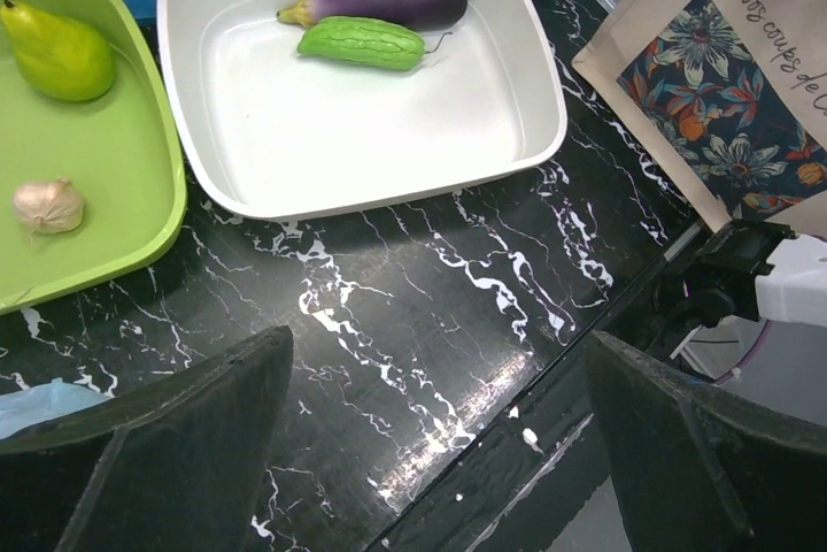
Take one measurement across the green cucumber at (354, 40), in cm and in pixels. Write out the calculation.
Physical size ≈ 12.4 cm
Edges: (306, 32), (425, 52)
Apparent size = √((425 − 306)² + (52 − 32)²) = 121 px
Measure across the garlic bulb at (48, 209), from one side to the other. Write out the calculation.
Physical size ≈ 4.4 cm
Edges: (45, 182), (52, 233)
Apparent size = √((52 − 45)² + (233 − 182)²) = 51 px
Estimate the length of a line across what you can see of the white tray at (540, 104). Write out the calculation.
Physical size ≈ 36.1 cm
Edges: (172, 110), (566, 110)
Apparent size = 566 − 172 = 394 px
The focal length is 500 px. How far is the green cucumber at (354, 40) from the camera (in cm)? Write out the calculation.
Depth = focal length × physical size / apparent size = 500 × 12.4 / 121 = 51.2 cm
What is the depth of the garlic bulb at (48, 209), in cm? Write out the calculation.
Depth = focal length × physical size / apparent size = 500 × 4.4 / 51 = 43.1 cm
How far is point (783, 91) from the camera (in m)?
0.451
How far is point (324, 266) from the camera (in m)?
0.490
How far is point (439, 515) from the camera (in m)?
0.462
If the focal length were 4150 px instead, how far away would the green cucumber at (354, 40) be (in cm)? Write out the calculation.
Depth = focal length × physical size / apparent size = 4150 × 12.4 / 121 = 425.3 cm
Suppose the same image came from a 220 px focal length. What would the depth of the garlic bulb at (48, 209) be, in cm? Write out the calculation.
Depth = focal length × physical size / apparent size = 220 × 4.4 / 51 = 19.0 cm
